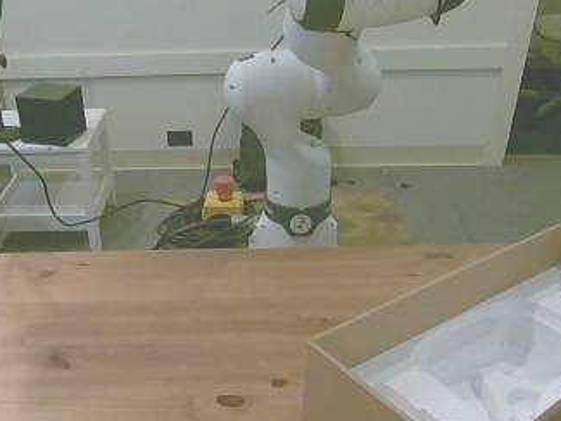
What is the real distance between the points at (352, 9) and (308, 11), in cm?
4.8
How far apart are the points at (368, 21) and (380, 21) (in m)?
0.015
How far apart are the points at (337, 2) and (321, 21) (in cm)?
2.9
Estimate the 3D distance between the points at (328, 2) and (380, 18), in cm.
7.0
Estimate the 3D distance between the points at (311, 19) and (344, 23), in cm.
3.9
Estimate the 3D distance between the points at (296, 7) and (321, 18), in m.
0.035
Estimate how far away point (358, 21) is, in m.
0.757
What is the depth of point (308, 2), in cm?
73.4
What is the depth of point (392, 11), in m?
0.747
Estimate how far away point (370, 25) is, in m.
0.770
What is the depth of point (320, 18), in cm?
74.3
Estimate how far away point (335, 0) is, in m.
0.724
